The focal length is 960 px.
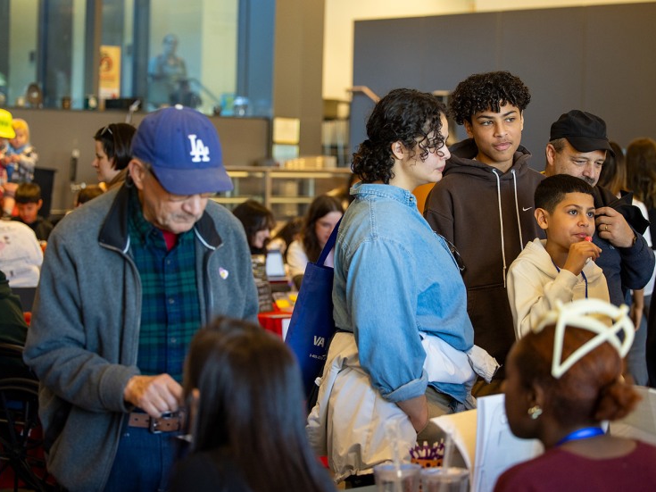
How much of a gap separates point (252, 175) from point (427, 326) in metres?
7.67

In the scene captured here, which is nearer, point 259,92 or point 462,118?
point 462,118

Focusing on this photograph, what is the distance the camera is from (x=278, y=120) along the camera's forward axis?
12.3 meters

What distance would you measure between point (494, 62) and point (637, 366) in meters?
5.78

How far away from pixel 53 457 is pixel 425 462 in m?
0.90

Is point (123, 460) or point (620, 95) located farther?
point (620, 95)

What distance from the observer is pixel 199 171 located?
6.85 ft

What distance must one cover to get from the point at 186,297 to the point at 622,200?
172cm

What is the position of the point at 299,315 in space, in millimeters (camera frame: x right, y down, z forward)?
(-85, 207, 2867)

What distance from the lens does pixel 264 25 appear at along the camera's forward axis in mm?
12570

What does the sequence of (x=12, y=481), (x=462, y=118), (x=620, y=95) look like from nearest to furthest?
(x=462, y=118) < (x=12, y=481) < (x=620, y=95)

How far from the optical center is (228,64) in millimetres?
12749

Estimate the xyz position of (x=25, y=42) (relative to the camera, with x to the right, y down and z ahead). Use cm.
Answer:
(-355, -239, 1143)

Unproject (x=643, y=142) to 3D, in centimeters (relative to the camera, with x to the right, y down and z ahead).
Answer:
(180, -59, 545)

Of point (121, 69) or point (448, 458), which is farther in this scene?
point (121, 69)

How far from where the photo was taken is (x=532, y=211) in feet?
10.8

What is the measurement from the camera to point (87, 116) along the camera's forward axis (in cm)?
1099

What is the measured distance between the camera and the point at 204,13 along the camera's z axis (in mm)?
12703

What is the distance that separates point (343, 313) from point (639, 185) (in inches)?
129

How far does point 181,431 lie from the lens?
211 centimetres

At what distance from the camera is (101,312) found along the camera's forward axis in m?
2.13

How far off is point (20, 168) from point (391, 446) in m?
7.44

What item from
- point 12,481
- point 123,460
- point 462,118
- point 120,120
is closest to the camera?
point 123,460
